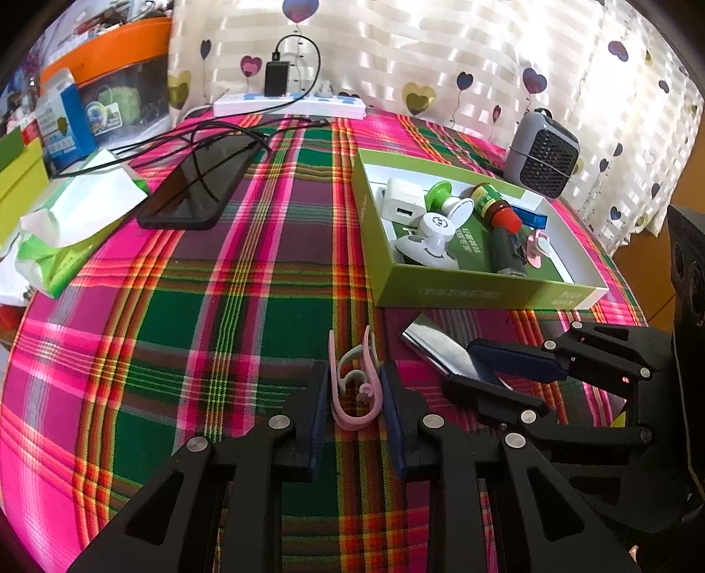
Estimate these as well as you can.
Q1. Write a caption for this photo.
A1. A black gripper holds a small pink clip above a colourful plaid tablecloth.

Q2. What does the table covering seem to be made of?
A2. It seems to be made of woven plaid fabric.

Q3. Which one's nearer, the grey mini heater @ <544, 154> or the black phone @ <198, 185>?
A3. the black phone

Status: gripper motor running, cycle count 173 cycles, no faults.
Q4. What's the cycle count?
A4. 173 cycles

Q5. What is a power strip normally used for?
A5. Powering several devices from one outlet

